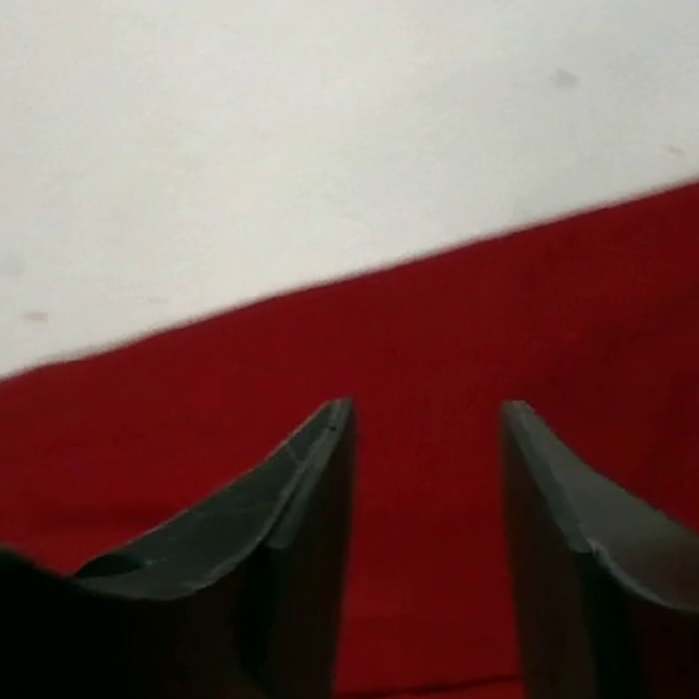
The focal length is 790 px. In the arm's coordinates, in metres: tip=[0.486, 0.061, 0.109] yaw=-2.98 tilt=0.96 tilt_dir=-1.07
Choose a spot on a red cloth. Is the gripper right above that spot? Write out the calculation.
Red cloth: pixel (689, 331)
Going straight down, the gripper lands at: (581, 384)
Offset right in the image ≈ 0.033 m
Offset up in the image ≈ 0.017 m
Image right, in the arm's axes = (cos(yaw), sin(yaw)) = (cos(-2.98), sin(-2.98)) = (-0.987, -0.161)
Image up, in the arm's axes = (-sin(yaw), cos(yaw)) = (0.161, -0.987)
Move = offset right × image right + offset up × image up = 0.033 × (-0.987, -0.161) + 0.017 × (0.161, -0.987) = (-0.030, -0.022) m
Goal = tip + move = (0.486, 0.061) + (-0.030, -0.022) = (0.456, 0.039) m
Distance to move = √((-0.030)² + (-0.022)²) = 0.037 m
Lined up (within 0.02 m)? 0.037 ≥ 0.02, so no
